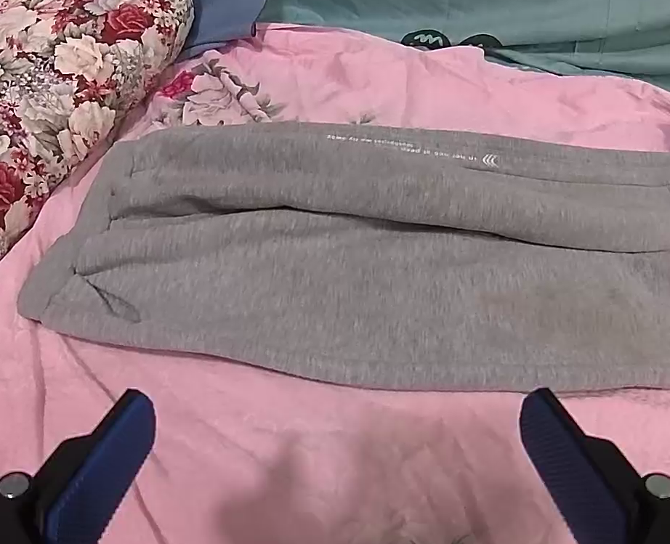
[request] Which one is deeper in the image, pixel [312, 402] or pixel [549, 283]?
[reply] pixel [549, 283]
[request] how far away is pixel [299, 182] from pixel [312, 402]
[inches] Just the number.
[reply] 6.9
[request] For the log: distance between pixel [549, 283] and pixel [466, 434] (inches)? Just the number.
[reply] 5.9
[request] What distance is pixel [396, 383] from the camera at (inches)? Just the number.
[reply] 10.5
